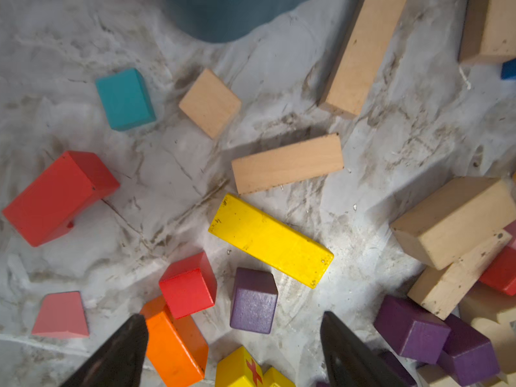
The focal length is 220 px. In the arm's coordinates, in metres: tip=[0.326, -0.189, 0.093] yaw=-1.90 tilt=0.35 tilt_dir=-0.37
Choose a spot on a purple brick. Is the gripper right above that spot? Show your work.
Purple brick: at (253, 304)
Spot straight below the gripper: (233, 255)
Error right in the picture ≈ 0.014 m
Error up in the picture ≈ -0.024 m
Picture right, in the arm's axes = (cos(yaw), sin(yaw)) = (cos(-1.90), sin(-1.90)) = (-0.323, -0.946)
Picture up, in the arm's axes = (-sin(yaw), cos(yaw)) = (0.946, -0.323)
Move = error right * picture right + error up * picture up = 0.014 * (-0.323, -0.946) + (-0.024) * (0.946, -0.323) = (-0.027, -0.005) m
Target = tip + move = (0.326, -0.189) + (-0.027, -0.005) = (0.299, -0.194) m
Distance to move = sqrt((-0.027)^2 + (-0.005)^2) = 0.027 m
Lined up (within 0.02 m)? 0.027 >= 0.02, so no
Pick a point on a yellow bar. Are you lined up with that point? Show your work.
Yellow bar: at (241, 224)
Spot straight below the gripper: (233, 255)
Error right in the picture ≈ 0.006 m
Error up in the picture ≈ 0.026 m
Picture right, in the arm's axes = (cos(yaw), sin(yaw)) = (cos(-1.90), sin(-1.90)) = (-0.323, -0.946)
Picture up, in the arm's axes = (-sin(yaw), cos(yaw)) = (0.946, -0.323)
Move = error right * picture right + error up * picture up = 0.006 * (-0.323, -0.946) + 0.026 * (0.946, -0.323) = (0.023, -0.014) m
Target = tip + move = (0.326, -0.189) + (0.023, -0.014) = (0.349, -0.203) m
Distance to move = sqrt(0.023^2 + (-0.014)^2) = 0.027 m
Lined up (within 0.02 m)? 0.027 >= 0.02, so no
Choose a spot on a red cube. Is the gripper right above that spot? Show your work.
Red cube: at (187, 282)
Spot straight below the gripper: (233, 255)
Error right in the picture ≈ -0.031 m
Error up in the picture ≈ -0.008 m
Picture right, in the arm's axes = (cos(yaw), sin(yaw)) = (cos(-1.90), sin(-1.90)) = (-0.323, -0.946)
Picture up, in the arm's axes = (-sin(yaw), cos(yaw)) = (0.946, -0.323)
Move = error right * picture right + error up * picture up = -0.031 * (-0.323, -0.946) + (-0.008) * (0.946, -0.323) = (0.002, 0.032) m
Target = tip + move = (0.326, -0.189) + (0.002, 0.032) = (0.328, -0.157) m
Distance to move = sqrt(0.002^2 + 0.032^2) = 0.032 m
Lined up (within 0.02 m)? 0.032 >= 0.02, so no
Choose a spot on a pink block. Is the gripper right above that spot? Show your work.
Pink block: at (60, 320)
Spot straight below the gripper: (233, 255)
Error right in the picture ≈ -0.138 m
Error up in the picture ≈ -0.048 m
Picture right, in the arm's axes = (cos(yaw), sin(yaw)) = (cos(-1.90), sin(-1.90)) = (-0.323, -0.946)
Picture up, in the arm's axes = (-sin(yaw), cos(yaw)) = (0.946, -0.323)
Move = error right * picture right + error up * picture up = -0.138 * (-0.323, -0.946) + (-0.048) * (0.946, -0.323) = (-0.001, 0.146) m
Target = tip + move = (0.326, -0.189) + (-0.001, 0.146) = (0.325, -0.043) m
Distance to move = sqrt((-0.001)^2 + 0.146^2) = 0.146 m
Lined up (within 0.02 m)? 0.146 >= 0.02, so no
